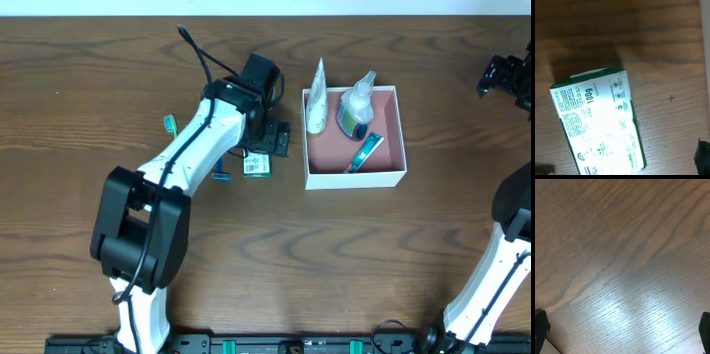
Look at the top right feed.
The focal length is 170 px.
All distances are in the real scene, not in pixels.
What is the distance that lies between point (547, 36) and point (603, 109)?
0.242 feet

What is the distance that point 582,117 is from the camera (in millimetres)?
123

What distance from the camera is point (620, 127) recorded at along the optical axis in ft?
0.42

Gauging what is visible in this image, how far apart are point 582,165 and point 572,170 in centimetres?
3.9

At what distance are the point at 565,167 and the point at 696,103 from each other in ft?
0.45

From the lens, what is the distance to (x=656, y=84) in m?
0.15

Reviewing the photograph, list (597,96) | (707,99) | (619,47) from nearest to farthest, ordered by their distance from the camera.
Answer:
(597,96) < (619,47) < (707,99)

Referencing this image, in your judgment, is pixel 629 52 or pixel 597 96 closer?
pixel 597 96

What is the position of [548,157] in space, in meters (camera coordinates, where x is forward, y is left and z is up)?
(0.154, 0.069, -0.065)

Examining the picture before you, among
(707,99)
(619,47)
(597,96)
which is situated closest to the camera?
(597,96)

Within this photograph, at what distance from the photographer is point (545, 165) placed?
0.16 metres

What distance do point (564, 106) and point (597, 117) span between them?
0.03 metres

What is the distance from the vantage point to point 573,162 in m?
0.16

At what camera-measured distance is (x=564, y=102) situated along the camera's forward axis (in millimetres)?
118

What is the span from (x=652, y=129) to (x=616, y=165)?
4.9 centimetres

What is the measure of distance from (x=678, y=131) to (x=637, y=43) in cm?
9.3

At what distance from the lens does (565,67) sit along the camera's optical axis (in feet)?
0.46

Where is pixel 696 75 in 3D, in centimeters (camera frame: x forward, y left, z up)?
(15.9, -6.6, 1.0)

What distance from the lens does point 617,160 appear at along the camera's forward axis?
13.5 centimetres

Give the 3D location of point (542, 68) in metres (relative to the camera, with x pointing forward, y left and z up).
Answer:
(0.137, 0.066, 0.016)

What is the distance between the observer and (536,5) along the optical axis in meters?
0.13

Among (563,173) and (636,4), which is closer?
(636,4)

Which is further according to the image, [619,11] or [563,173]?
[563,173]
